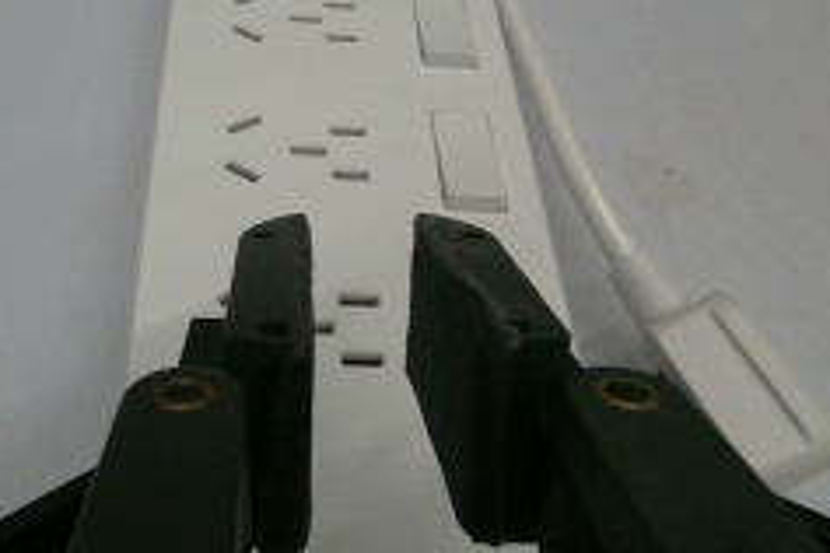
1. Imagine looking back at the camera from the far side of the scene. Would the switch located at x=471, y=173 be on your right or left compared to the power strip?
[1] left
[2] right
[1]
2. If the switch were slid straight toward the power strip, would it move right or left across the image?
[1] right
[2] left
[2]
